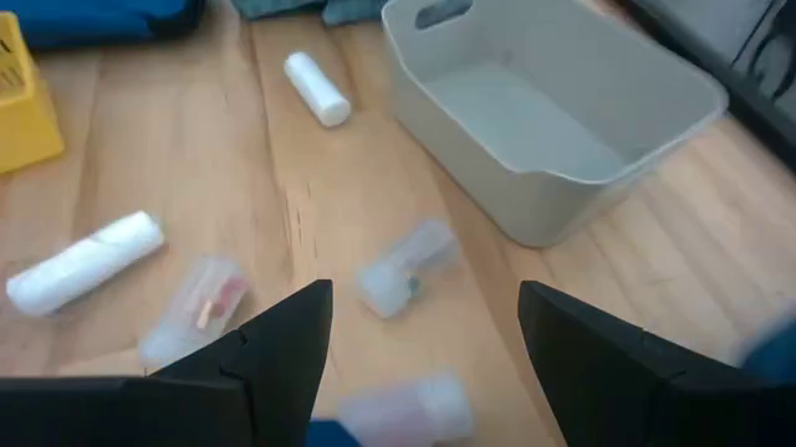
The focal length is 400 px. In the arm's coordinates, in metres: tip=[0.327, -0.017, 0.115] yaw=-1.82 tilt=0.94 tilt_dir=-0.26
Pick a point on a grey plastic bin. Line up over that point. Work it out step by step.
Grey plastic bin: pixel (547, 113)
Where the gripper would land: (411, 390)
Error right in the image ≈ 0.121 m
Error up in the image ≈ 0.223 m
Image right, in the arm's axes = (cos(yaw), sin(yaw)) = (cos(-1.82), sin(-1.82)) = (-0.247, -0.969)
Image up, in the arm's axes = (-sin(yaw), cos(yaw)) = (0.969, -0.247)
Move = error right × image right + error up × image up = 0.121 × (-0.247, -0.969) + 0.223 × (0.969, -0.247) = (0.186, -0.172) m
Goal = tip + move = (0.327, -0.017) + (0.186, -0.172) = (0.513, -0.189) m
Distance to move = √(0.186² + (-0.172)²) = 0.253 m
Lined up already (within 0.02 m)? 0.253 ≥ 0.02, so no
